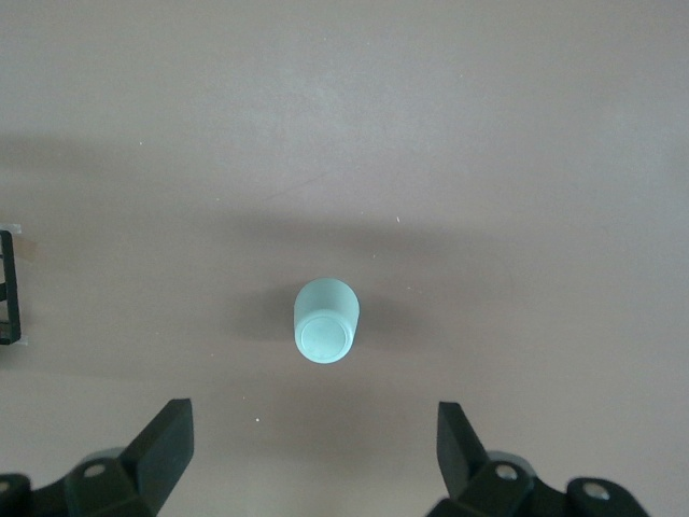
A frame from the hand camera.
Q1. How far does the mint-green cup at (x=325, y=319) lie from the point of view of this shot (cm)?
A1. 39.5 centimeters

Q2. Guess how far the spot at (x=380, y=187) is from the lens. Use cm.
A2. 45.3 centimeters

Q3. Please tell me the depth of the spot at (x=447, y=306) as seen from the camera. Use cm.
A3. 48.4 centimeters

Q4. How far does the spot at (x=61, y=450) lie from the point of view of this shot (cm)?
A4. 51.9 centimeters

